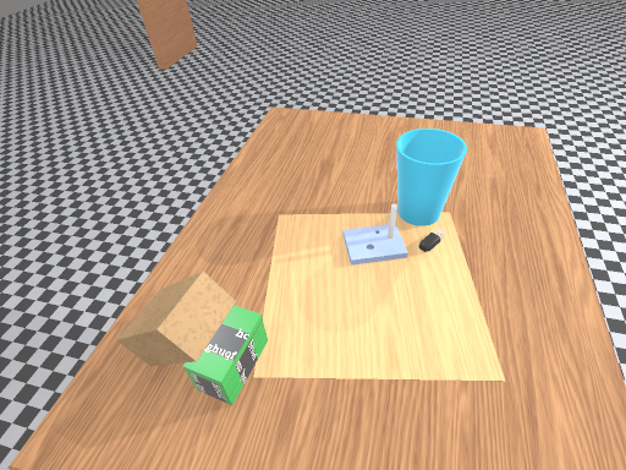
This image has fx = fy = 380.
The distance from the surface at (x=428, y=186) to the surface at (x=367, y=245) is 10.9 centimetres.
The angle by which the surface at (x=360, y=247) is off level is 1°.
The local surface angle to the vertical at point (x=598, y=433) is 90°.
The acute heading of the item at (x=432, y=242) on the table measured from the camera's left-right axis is 43°.
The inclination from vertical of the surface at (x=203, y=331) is 39°.
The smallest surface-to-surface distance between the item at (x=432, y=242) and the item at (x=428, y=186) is 1.7 centimetres.
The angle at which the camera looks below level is 44°.
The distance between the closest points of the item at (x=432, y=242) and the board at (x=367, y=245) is 1.9 centimetres.
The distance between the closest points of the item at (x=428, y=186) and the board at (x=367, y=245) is 2.0 centimetres.
